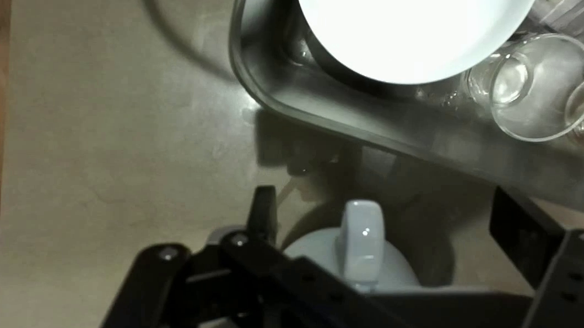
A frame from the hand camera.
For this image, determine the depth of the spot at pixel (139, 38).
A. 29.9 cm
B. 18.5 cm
B
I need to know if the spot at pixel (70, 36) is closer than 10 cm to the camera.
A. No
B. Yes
A
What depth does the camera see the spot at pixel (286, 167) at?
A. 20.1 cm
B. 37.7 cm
A
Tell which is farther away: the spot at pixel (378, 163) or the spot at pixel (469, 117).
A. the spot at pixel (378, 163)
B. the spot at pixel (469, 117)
B
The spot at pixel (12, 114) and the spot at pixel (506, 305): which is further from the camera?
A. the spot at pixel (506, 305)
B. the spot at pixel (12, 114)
B
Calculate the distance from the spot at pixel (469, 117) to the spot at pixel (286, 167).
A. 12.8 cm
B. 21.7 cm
B
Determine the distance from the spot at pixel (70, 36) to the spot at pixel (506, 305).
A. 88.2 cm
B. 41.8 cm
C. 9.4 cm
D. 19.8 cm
D
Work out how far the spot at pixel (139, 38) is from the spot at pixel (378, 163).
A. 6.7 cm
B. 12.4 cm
B
